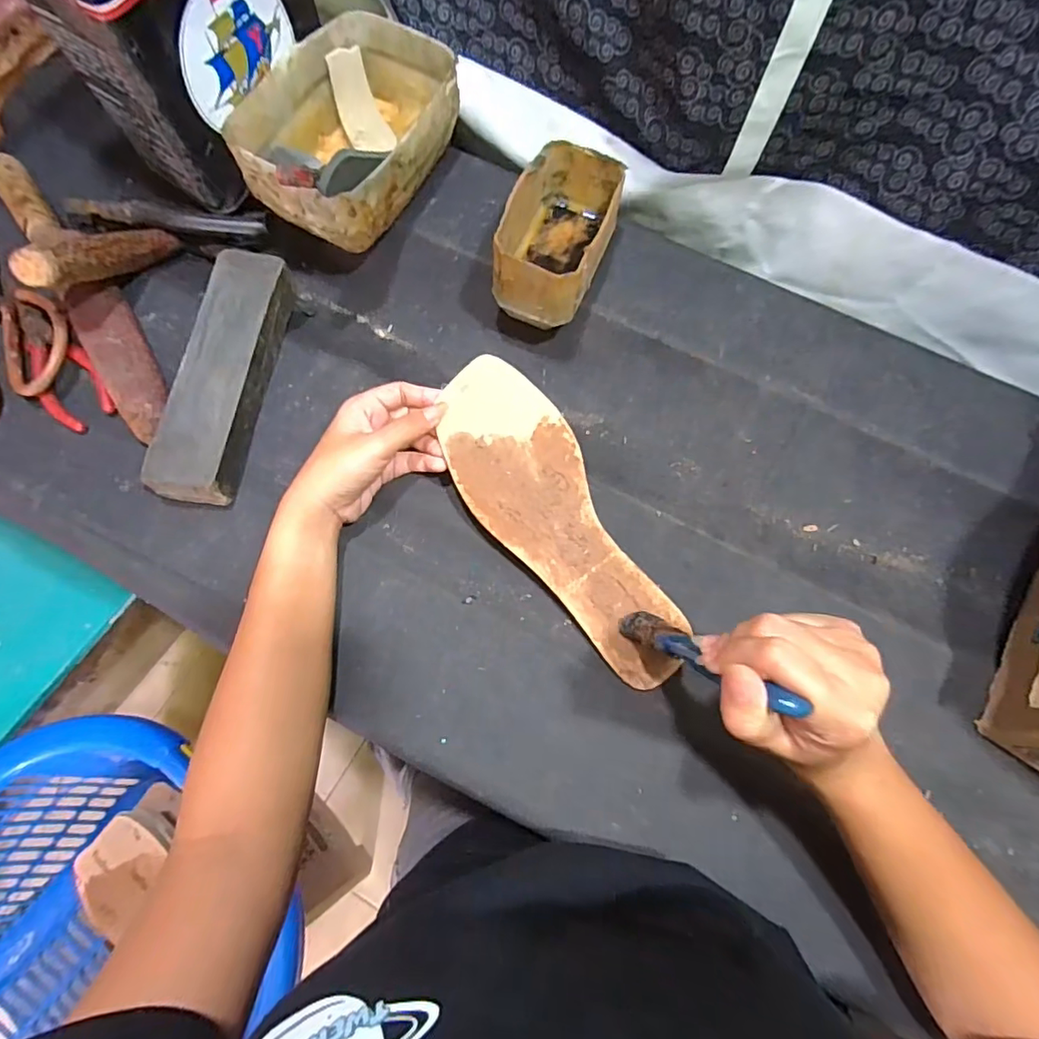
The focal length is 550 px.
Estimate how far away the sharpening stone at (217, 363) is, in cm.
41.2
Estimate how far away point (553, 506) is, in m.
0.376
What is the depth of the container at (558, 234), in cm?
44.0
